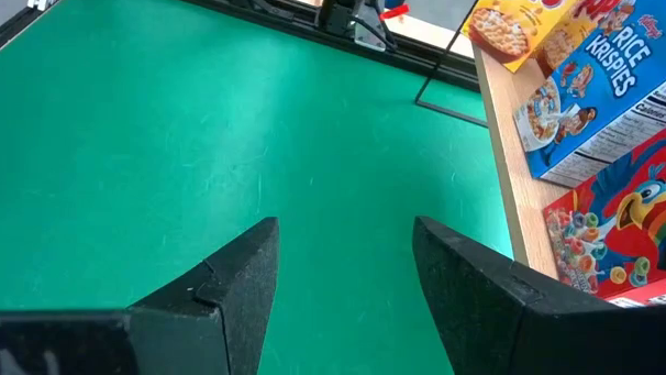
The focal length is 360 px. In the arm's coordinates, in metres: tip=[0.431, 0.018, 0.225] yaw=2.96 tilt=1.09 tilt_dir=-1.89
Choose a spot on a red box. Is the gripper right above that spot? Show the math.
Red box: at (610, 221)
Going straight down, the gripper lands: below the image
Error right in the image ≈ 0.162 m
Error up in the image ≈ 0.052 m
Image right, in the arm's axes = (cos(yaw), sin(yaw)) = (cos(2.96), sin(2.96)) = (-0.984, 0.181)
Image up, in the arm's axes = (-sin(yaw), cos(yaw)) = (-0.181, -0.984)
Move = error right * image right + error up * image up = 0.162 * (-0.984, 0.181) + 0.052 * (-0.181, -0.984) = (-0.169, -0.022) m
Goal = tip + move = (0.431, 0.018) + (-0.169, -0.022) = (0.262, -0.004) m
Distance to move = sqrt((-0.169)^2 + (-0.022)^2) = 0.170 m
Lined up (within 0.02 m)? 0.170 >= 0.02, so no
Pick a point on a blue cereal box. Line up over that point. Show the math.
Blue cereal box: at (600, 107)
Going straight down, the gripper lands: below the image
Error right in the image ≈ 0.175 m
Error up in the image ≈ 0.124 m
Image right, in the arm's axes = (cos(yaw), sin(yaw)) = (cos(2.96), sin(2.96)) = (-0.984, 0.181)
Image up, in the arm's axes = (-sin(yaw), cos(yaw)) = (-0.181, -0.984)
Move = error right * image right + error up * image up = 0.175 * (-0.984, 0.181) + 0.124 * (-0.181, -0.984) = (-0.195, -0.090) m
Goal = tip + move = (0.431, 0.018) + (-0.195, -0.090) = (0.236, -0.072) m
Distance to move = sqrt((-0.195)^2 + (-0.090)^2) = 0.215 m
Lined up before moving (within 0.02 m)? 0.215 >= 0.02, so no
